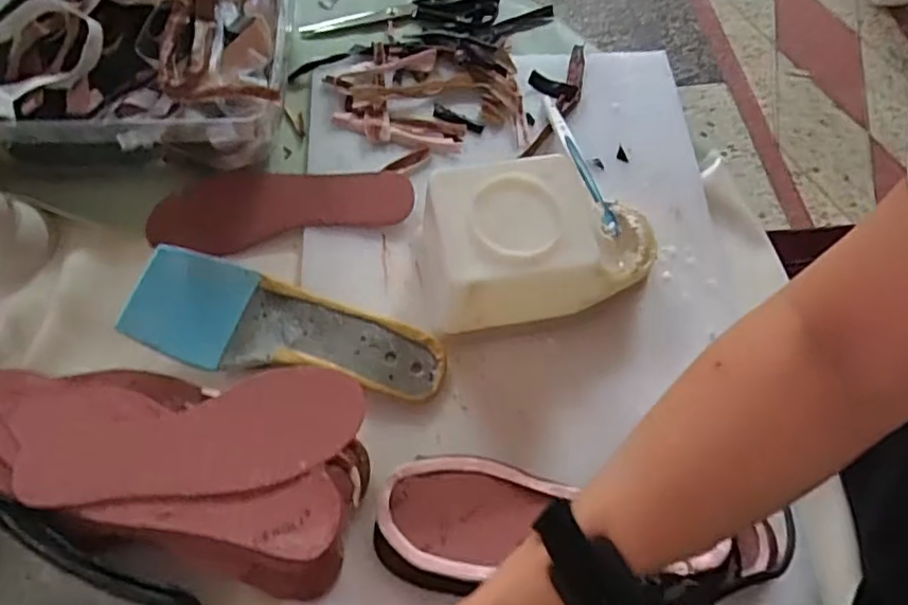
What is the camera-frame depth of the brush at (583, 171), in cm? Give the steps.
Edge pixels: (544, 95), (616, 237)
Physical size across the line of sight ≈ 14.7 cm
Size in pixels = √((616 − 544)² + (237 − 95)²) = 159 px
Focal length ≈ 650 px
Depth = focal length × physical size / size in pixels = 650 × 14.7 / 159 = 60.1 cm
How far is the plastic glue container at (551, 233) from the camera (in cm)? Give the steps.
Edge pixels: (417, 243), (656, 243)
Physical size across the line of sight ≈ 19.1 cm
Size in pixels = 656 − 417 = 239 px
Depth = focal length × physical size / size in pixels = 650 × 19.1 / 239 = 51.9 cm
